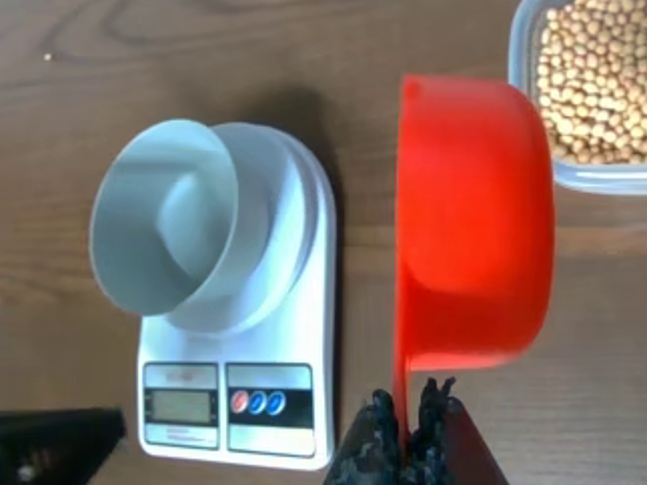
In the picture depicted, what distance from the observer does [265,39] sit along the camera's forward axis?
49.7 centimetres

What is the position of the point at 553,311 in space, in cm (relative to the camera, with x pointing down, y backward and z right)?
(3.8, -34.3, 12.5)

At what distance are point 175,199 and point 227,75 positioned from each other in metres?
0.121

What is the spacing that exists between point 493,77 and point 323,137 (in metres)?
0.124

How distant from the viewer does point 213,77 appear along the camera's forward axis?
52.0cm

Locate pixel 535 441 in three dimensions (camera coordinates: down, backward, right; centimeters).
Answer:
(10.5, -33.7, 11.3)

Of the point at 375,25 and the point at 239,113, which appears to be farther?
the point at 239,113

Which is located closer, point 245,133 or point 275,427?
point 275,427

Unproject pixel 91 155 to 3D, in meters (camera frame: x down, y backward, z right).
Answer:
(-0.076, -0.582, -0.198)

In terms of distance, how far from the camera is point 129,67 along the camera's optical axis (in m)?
0.578

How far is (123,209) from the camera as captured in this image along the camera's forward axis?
1.439ft

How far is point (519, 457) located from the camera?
340 mm

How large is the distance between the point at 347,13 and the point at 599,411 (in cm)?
31.1

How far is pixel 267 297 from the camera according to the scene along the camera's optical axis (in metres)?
0.402

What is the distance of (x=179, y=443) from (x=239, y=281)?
0.425ft

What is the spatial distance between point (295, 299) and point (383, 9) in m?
0.208

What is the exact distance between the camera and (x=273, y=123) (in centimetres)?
47.7

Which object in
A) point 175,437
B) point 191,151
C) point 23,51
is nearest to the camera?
point 191,151

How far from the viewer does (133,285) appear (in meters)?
0.423

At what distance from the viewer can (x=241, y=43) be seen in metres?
0.511

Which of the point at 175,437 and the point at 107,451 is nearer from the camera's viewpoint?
the point at 107,451

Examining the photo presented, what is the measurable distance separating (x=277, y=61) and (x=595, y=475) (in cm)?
34.9

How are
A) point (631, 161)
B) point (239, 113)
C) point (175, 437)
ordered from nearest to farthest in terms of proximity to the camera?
point (631, 161) → point (175, 437) → point (239, 113)
